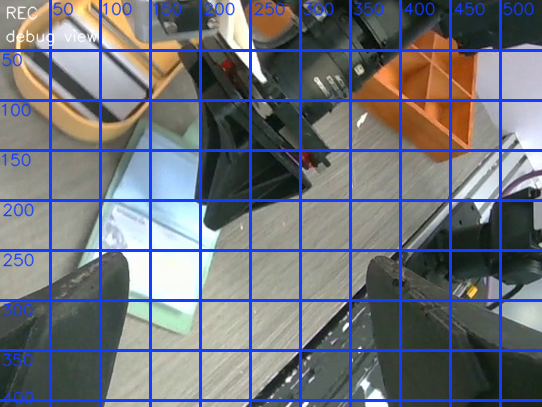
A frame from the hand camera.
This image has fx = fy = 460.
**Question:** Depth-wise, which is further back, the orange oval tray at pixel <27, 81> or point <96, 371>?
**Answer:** The orange oval tray at pixel <27, 81>

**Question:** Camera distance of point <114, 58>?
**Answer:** 381 mm

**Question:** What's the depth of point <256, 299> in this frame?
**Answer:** 423 mm

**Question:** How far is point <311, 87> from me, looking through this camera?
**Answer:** 257 mm

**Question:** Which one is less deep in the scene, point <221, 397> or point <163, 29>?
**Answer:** Point <163, 29>

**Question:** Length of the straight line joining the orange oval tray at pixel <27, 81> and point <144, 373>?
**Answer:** 232 mm

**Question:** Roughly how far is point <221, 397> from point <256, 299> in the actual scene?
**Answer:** 89 mm

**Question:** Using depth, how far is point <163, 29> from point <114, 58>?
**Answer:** 207 mm

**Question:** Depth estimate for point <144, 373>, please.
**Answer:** 351 mm

